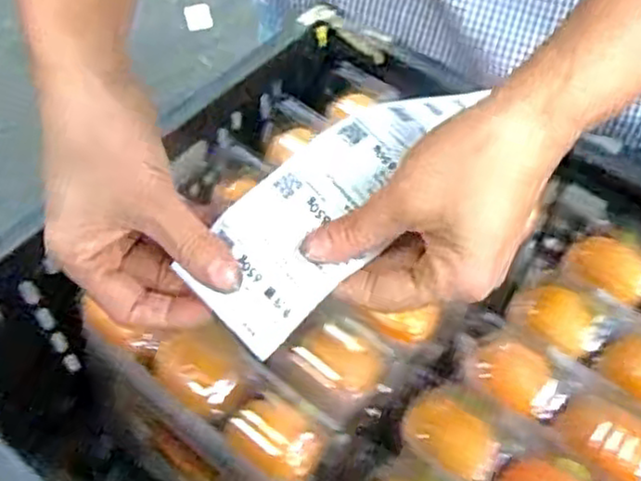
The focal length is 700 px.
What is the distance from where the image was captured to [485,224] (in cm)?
27.8

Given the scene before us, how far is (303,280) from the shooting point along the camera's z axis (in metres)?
0.313

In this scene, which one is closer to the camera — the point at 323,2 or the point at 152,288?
the point at 152,288

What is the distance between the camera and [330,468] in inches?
16.30

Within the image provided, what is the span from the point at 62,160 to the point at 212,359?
15.5cm

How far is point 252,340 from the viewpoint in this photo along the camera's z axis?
312 mm

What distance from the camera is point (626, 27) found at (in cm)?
25.9

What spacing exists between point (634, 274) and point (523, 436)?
0.449ft

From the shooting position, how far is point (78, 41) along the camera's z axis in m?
0.302

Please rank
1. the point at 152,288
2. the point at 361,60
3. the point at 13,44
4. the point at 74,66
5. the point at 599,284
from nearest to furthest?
the point at 74,66 < the point at 152,288 < the point at 599,284 < the point at 361,60 < the point at 13,44

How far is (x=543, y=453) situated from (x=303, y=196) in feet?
0.672

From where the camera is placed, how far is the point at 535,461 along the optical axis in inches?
15.48

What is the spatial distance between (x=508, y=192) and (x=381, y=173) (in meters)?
0.070

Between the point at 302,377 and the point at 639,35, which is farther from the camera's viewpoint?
the point at 302,377

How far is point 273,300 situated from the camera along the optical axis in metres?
0.313

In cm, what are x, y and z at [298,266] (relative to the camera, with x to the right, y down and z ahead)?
(-1.0, 1.1, 31.5)

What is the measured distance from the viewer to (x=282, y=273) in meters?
0.316

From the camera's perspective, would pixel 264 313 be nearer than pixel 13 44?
Yes

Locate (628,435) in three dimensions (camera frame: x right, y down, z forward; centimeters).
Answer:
(17.2, 10.9, 39.4)

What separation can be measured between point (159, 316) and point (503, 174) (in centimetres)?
16.5

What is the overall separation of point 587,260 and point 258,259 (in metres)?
0.253

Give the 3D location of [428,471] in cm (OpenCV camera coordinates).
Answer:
(6.1, 13.0, 39.7)

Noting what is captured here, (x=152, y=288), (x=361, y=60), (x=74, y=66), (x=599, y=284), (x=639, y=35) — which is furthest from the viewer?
(x=361, y=60)
